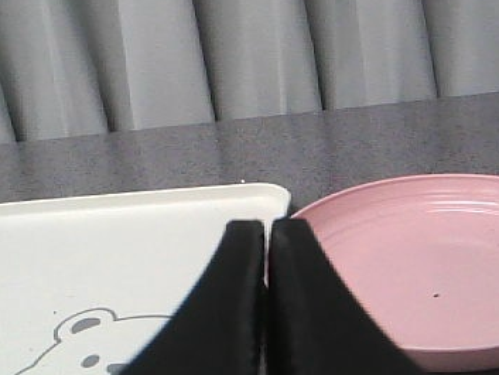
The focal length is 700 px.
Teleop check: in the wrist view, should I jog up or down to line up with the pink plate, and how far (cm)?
16.3 centimetres down in the tool frame.
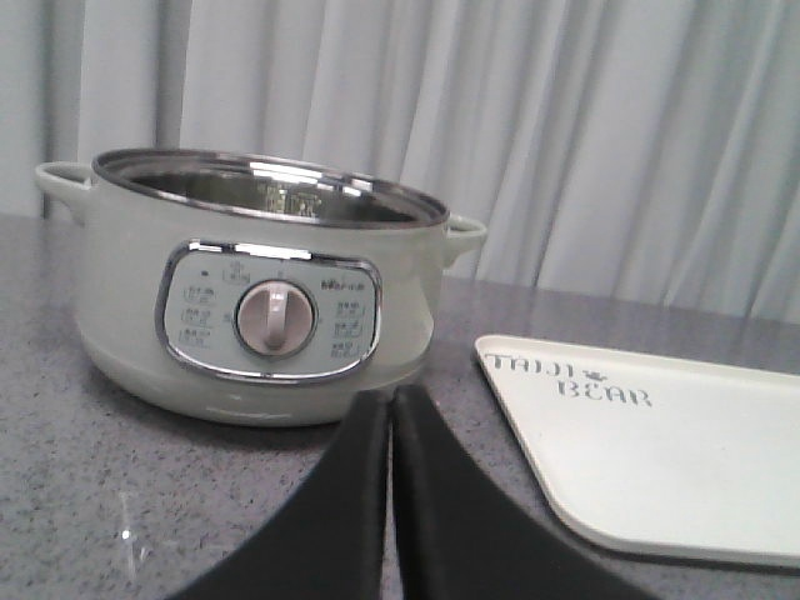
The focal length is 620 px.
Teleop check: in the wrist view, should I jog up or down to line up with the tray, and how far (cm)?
19.5 centimetres down in the tool frame.
